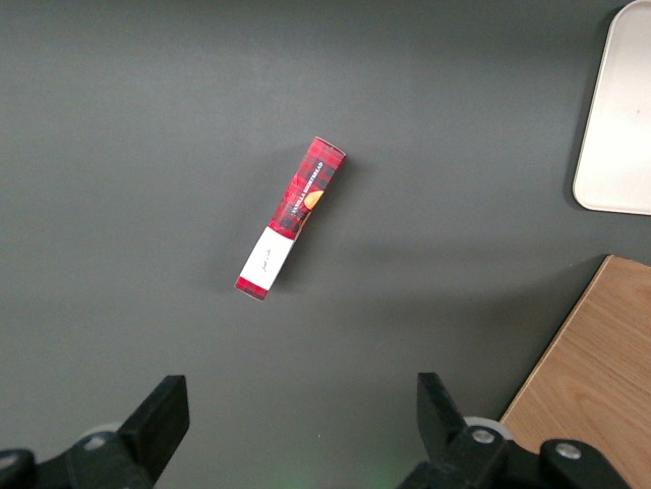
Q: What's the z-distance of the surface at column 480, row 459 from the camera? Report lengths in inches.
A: ~3.5 inches.
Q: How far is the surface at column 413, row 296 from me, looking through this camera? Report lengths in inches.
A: ~22.9 inches.
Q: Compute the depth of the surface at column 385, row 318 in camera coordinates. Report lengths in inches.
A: ~23.3 inches.
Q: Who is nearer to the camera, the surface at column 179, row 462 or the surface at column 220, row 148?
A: The surface at column 220, row 148.
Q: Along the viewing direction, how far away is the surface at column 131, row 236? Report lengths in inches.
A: ~21.9 inches.
